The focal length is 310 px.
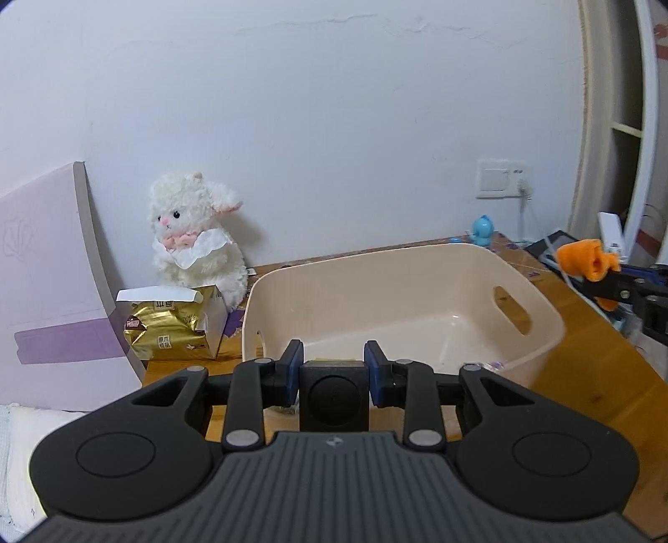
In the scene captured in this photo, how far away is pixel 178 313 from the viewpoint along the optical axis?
394mm

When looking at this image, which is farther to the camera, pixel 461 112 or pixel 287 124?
pixel 461 112

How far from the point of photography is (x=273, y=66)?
0.431 m

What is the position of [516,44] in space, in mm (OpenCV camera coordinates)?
(401, -500, 461)

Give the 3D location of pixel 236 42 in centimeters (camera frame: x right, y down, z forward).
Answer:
(-16.1, -37.8, 39.6)

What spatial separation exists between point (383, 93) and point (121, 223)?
0.551m

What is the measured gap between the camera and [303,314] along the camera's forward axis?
0.393 meters

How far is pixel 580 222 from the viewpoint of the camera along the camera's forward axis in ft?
2.368

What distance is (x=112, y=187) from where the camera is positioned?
1.516 ft

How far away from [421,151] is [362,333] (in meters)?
0.372

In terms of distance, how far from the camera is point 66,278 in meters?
0.433

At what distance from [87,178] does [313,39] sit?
48.6cm

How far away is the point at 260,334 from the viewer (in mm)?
332

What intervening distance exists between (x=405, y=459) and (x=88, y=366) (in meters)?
0.731

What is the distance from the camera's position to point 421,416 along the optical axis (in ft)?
0.225

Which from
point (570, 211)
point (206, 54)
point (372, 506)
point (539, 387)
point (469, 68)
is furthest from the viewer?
point (570, 211)

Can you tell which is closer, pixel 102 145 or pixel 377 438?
pixel 377 438

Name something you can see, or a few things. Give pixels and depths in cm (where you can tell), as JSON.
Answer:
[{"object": "orange cloth", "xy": [584, 259], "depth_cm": 14.7}, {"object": "purple board", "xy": [49, 283]}, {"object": "white plush lamb", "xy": [192, 247], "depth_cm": 43.2}, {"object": "small black block", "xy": [334, 395], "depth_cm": 12.2}, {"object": "gold tissue pack", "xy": [171, 330], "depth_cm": 38.4}, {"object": "wooden table", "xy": [593, 376], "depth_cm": 30.0}]
